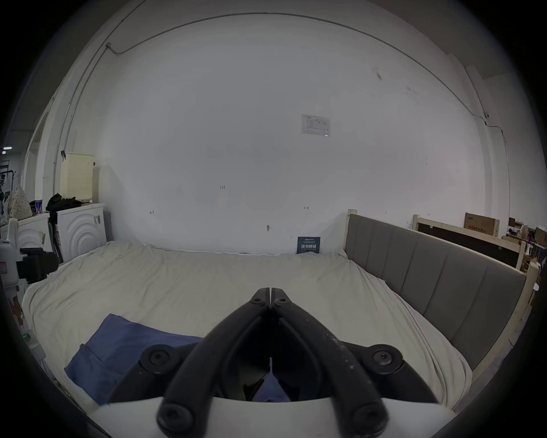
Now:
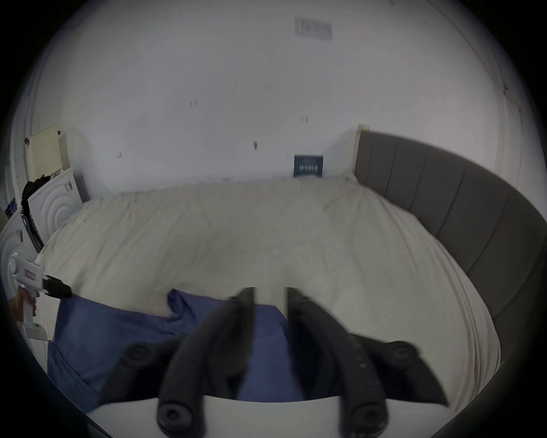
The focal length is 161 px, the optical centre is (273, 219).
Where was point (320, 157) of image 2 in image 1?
[318, 238]
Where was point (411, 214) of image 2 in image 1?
[382, 280]
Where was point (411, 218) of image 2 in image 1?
[382, 283]
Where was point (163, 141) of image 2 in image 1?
[194, 212]
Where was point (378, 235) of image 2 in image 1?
[353, 297]
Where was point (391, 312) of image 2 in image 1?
[354, 340]
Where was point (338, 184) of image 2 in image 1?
[331, 260]
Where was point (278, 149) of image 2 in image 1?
[285, 232]
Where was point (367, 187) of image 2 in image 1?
[353, 261]
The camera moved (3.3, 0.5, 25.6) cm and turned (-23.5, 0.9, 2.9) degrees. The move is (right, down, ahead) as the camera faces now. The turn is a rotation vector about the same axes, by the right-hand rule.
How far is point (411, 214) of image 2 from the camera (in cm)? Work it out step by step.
In image 1: (382, 280)
Lens distortion: too large to triangulate
Estimated depth ≈ 42.8 cm
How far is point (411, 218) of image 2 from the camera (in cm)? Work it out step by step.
In image 1: (382, 283)
Lens distortion: too large to triangulate
Estimated depth ≈ 41.3 cm
